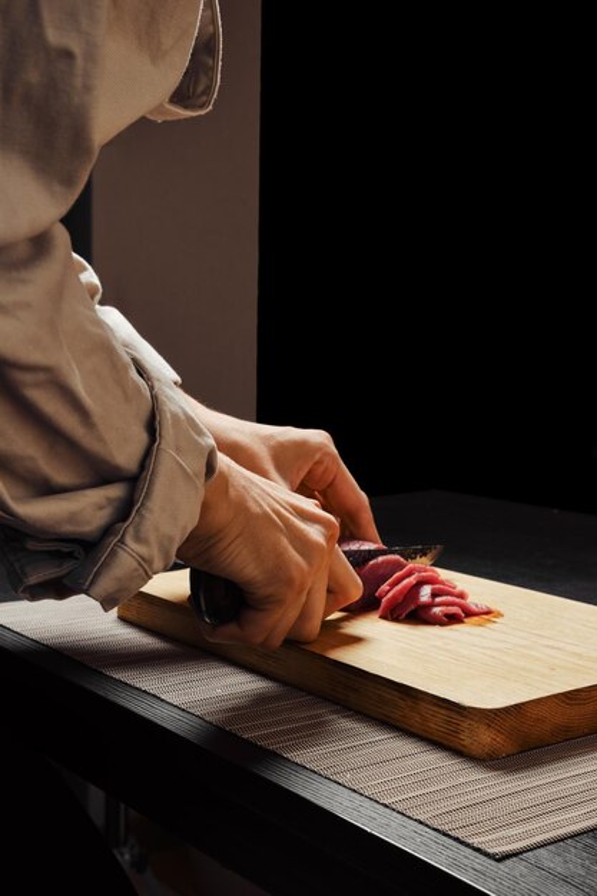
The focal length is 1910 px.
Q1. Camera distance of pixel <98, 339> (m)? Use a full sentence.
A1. The z-distance from the camera to pixel <98, 339> is 1.30 m.

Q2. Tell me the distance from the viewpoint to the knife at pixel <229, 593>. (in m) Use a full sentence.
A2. From the lens, the knife at pixel <229, 593> is about 1.43 m away.

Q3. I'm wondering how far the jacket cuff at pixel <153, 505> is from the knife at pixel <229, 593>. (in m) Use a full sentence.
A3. The knife at pixel <229, 593> and the jacket cuff at pixel <153, 505> sit about 0.18 m from each other.

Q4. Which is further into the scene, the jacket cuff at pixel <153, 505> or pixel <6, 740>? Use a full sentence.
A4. Between the jacket cuff at pixel <153, 505> and pixel <6, 740>, the object deeper in the scene is pixel <6, 740>.

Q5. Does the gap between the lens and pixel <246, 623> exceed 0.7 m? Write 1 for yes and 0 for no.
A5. 1

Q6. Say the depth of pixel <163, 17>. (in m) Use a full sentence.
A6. In camera coordinates, pixel <163, 17> has a depth of 1.30 m.

